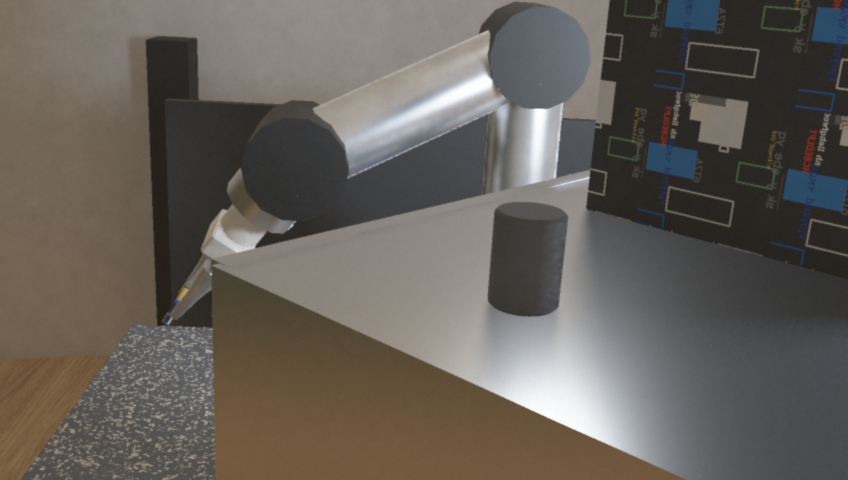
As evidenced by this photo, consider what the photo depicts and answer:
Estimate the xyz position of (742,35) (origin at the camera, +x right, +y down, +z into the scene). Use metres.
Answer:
(0.137, -0.088, 0.377)

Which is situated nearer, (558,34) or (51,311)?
(558,34)

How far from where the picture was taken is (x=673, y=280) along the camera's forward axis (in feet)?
1.156

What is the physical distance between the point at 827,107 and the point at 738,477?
0.202 metres

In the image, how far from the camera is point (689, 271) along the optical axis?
1.195 ft

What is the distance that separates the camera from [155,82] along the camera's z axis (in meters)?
2.763

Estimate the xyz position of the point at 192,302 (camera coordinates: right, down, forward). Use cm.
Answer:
(-24.6, 6.6, 93.3)

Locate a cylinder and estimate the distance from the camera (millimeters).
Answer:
[527,258], 300 millimeters

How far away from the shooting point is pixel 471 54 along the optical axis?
876mm

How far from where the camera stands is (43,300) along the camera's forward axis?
3.122 m

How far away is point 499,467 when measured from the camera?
0.836ft

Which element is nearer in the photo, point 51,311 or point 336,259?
point 336,259

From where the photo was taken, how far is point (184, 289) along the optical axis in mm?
975

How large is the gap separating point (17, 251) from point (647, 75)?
3.045m

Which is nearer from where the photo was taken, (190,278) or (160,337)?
(190,278)

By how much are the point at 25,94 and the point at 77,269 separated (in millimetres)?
628

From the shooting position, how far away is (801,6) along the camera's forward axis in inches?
14.11

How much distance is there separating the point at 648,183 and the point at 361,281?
0.165m
